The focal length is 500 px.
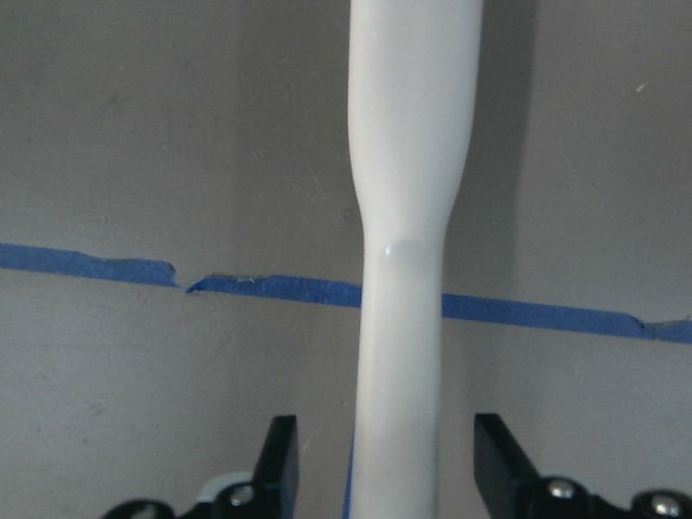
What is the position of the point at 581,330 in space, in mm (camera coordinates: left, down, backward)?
(-96, 28, -206)

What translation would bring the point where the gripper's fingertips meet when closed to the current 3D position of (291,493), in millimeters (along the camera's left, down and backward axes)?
(28, 7, 20)

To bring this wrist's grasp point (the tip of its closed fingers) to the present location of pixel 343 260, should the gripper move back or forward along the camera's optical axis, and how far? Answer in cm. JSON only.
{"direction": "forward", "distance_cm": 4.2}

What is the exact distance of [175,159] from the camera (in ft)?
0.649

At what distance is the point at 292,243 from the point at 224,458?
0.094 meters

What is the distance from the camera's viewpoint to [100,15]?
7.59 inches

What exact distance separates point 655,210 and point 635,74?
5.5cm

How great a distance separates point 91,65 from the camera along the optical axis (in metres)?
0.194

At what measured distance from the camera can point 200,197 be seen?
19.9 centimetres

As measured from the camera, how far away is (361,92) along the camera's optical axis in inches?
5.87

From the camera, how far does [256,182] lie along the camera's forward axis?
7.83 inches

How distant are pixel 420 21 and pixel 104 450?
201 millimetres

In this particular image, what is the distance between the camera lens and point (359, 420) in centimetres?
14.3

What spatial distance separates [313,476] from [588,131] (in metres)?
0.180

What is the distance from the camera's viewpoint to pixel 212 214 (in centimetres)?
20.0

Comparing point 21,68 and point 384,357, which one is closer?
point 384,357

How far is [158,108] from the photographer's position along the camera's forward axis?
19.6cm

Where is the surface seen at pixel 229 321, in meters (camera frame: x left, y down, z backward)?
(0.048, 0.024, -0.204)

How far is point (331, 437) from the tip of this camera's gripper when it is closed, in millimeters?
54

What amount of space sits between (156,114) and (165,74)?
16mm

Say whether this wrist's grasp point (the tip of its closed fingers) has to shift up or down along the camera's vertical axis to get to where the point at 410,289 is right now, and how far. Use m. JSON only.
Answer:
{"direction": "up", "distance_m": 0.050}

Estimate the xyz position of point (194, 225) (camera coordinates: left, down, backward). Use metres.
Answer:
(0.061, -0.014, -0.200)

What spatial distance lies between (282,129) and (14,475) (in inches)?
7.14

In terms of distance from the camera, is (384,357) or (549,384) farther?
(549,384)
